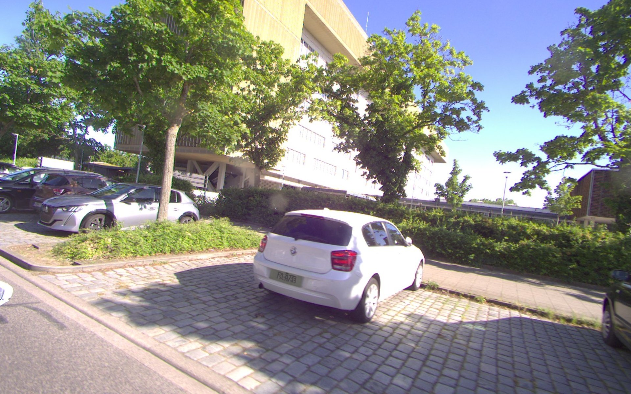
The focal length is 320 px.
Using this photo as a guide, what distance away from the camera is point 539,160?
1220 cm

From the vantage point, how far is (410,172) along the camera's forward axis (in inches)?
581

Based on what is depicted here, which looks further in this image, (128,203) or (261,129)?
(261,129)

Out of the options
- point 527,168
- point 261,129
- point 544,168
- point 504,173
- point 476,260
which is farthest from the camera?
point 504,173

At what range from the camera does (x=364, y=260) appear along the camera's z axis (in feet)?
13.9

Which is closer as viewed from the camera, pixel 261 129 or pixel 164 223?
pixel 164 223

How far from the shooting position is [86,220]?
7.69 meters

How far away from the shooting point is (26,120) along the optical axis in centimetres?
1273

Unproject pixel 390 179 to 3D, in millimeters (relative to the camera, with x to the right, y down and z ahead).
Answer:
(3007, -1044, 13243)

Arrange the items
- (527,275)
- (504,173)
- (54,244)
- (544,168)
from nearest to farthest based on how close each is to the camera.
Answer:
(54,244), (527,275), (544,168), (504,173)

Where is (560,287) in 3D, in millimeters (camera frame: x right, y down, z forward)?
(6349, 2046, 8468)

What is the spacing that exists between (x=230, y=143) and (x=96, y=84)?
2916 millimetres

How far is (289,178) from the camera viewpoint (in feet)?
154

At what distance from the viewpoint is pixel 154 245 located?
6.60 m

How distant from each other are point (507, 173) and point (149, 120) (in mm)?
27555

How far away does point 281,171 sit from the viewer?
38682 mm

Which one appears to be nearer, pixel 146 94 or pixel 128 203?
pixel 146 94

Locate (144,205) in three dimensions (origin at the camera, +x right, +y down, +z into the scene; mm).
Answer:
(-4716, -12, 8868)

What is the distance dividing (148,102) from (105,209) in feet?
9.41

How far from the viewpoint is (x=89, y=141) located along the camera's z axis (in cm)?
4233

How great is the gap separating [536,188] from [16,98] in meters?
20.3

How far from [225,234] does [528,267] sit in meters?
8.74

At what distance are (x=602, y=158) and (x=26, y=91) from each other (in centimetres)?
2042
